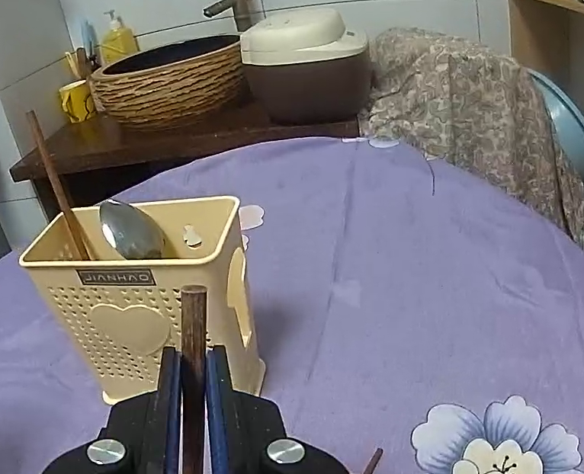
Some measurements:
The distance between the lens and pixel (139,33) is 48 in.
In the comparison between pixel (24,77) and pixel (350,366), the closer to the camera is pixel (350,366).
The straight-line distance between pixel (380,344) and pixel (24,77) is 43 in.
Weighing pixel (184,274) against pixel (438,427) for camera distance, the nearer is pixel (184,274).
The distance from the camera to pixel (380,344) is 15 in.
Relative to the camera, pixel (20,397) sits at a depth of 14 in.
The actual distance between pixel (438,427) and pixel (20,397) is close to 14 in.
